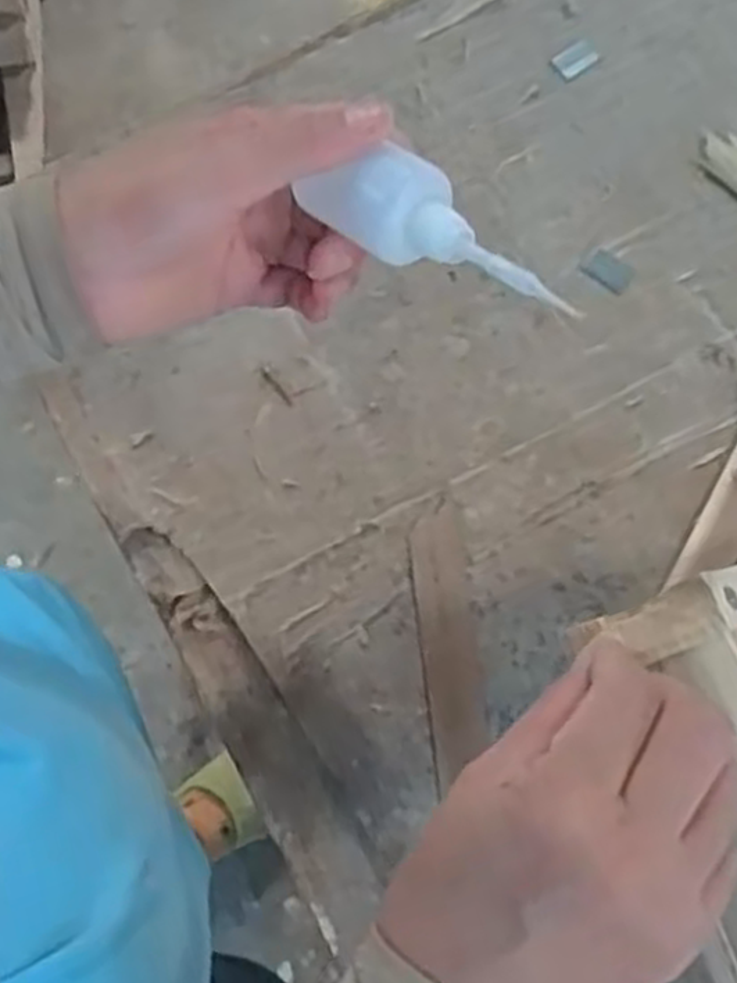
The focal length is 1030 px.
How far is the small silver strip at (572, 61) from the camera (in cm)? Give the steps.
Opposite edges: (556, 74), (593, 48)
Real span ≈ 2.4 cm
Apparent span = √((593 - 556)² + (74 - 48)²) = 45 px
Depth = focal length · real span / apparent span = 1030 · 2.4 / 45 = 54.9 cm
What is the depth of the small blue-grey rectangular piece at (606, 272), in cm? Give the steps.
Opposite edges: (586, 256), (630, 286)
Real span ≈ 2.6 cm
Apparent span = √((630 - 586)² + (286 - 256)²) = 53 px
Depth = focal length · real span / apparent span = 1030 · 2.6 / 53 = 50.5 cm
